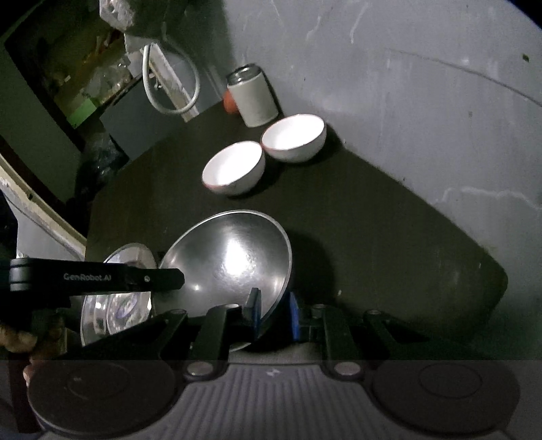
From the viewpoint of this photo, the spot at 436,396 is 3.8 cm away.
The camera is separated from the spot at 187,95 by 74.9 cm.
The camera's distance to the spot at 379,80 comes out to 17.8 cm.
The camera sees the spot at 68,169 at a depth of 137.4 cm.
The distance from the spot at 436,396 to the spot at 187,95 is 95.1 cm.
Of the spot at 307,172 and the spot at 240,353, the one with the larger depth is the spot at 307,172.
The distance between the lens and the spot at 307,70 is 26.5 cm.
